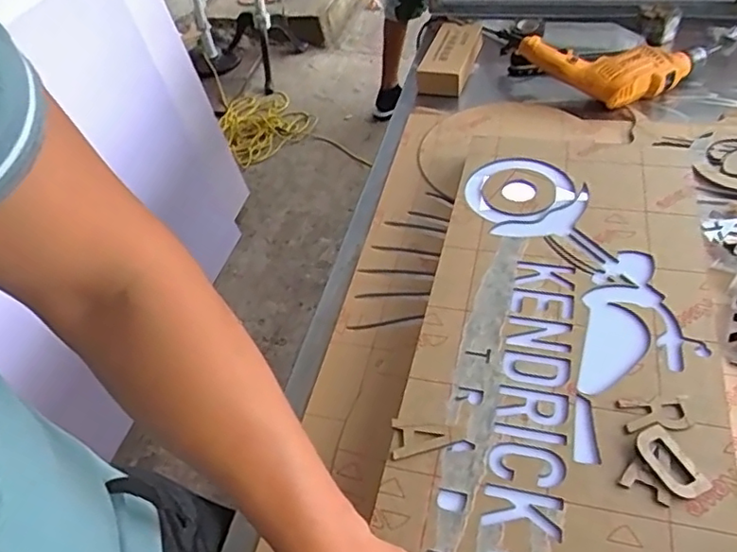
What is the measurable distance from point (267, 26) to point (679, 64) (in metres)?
2.098

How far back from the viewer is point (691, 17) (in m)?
1.233

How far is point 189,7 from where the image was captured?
2.593 metres

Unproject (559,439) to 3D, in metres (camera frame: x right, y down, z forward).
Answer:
(0.180, 0.155, 0.555)

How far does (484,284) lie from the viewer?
2.268 ft

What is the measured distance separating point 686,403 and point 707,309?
5.22 inches

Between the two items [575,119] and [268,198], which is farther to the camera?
[268,198]

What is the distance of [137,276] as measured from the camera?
30.3 cm

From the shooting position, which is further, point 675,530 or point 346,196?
point 346,196

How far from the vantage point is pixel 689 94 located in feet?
3.348

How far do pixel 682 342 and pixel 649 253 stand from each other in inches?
4.97

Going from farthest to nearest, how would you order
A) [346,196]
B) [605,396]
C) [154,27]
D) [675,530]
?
1. [346,196]
2. [154,27]
3. [605,396]
4. [675,530]

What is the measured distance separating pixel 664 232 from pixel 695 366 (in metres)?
0.194

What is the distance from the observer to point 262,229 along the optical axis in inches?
78.61

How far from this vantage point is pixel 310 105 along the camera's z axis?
8.367ft

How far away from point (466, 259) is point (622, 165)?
29.1cm

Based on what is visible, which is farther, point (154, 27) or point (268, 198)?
point (268, 198)

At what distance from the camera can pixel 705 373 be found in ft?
1.918

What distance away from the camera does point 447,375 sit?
2.012ft

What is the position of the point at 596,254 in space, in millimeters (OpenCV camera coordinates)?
(276, -26, 713)

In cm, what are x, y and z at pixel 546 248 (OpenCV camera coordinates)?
(22.0, -3.5, 72.9)

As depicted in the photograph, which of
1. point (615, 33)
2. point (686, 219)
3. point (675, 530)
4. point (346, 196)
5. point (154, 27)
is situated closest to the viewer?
point (675, 530)

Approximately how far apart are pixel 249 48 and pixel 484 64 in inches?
75.23
